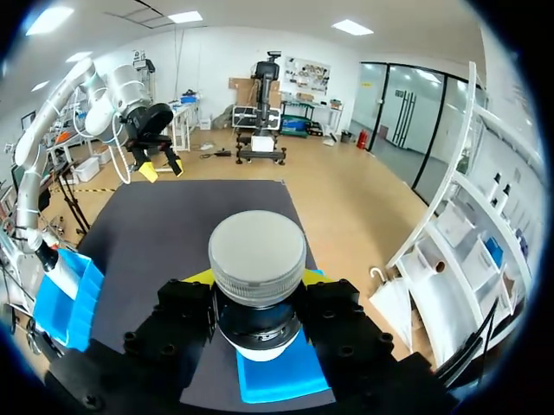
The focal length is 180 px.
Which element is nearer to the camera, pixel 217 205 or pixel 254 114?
pixel 217 205

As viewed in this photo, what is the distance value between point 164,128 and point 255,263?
425mm

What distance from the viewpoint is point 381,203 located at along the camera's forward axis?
2.08 metres

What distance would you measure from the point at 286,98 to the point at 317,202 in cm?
292.4

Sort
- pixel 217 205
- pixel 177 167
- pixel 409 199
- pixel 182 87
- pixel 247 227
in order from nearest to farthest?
pixel 247 227
pixel 177 167
pixel 217 205
pixel 409 199
pixel 182 87

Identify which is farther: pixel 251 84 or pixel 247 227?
pixel 251 84

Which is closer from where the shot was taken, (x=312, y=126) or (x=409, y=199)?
(x=409, y=199)

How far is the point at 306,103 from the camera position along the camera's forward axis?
3.64 metres

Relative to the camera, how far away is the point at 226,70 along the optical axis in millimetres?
3095

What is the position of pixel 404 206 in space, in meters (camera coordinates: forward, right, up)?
(2.101, 1.989, -0.054)

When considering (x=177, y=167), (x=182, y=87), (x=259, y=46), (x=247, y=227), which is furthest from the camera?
(x=182, y=87)

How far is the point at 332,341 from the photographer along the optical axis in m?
0.05

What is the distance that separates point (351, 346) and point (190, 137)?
145.15 inches

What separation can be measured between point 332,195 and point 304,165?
0.75m

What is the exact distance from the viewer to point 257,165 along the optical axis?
248.3 cm

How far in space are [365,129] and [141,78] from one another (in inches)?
207.47

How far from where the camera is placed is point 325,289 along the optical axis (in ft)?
0.26

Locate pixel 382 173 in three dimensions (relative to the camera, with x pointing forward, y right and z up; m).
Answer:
(2.877, 2.129, 0.539)

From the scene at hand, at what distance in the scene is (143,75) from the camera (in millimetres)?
2453

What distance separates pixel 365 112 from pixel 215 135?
3.62m

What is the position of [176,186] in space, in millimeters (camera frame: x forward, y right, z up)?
(608, -330, 59)

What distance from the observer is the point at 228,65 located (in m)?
3.03

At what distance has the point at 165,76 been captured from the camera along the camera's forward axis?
2860 mm
